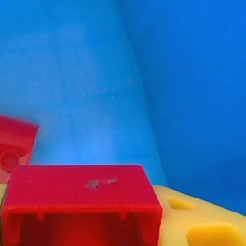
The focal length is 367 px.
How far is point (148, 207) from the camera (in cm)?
6.7
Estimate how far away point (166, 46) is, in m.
0.169
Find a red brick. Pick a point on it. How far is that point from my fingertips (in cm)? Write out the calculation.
Where the fingertips would meet: pixel (77, 208), depth ≈ 9.3 cm
Red brick: pixel (80, 215), depth ≈ 7.0 cm
Ahead = object depth - fingertip depth = 7.0 - 9.3 = -2.3 cm
Right of the fingertips ≈ 0.0 cm
Down from the fingertips ≈ -0.7 cm
Total distance = √(ahead² + right² + down²) = √((-2.3)² + 0.0² + (-0.7)²) = 2.4 cm
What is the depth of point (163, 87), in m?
0.176
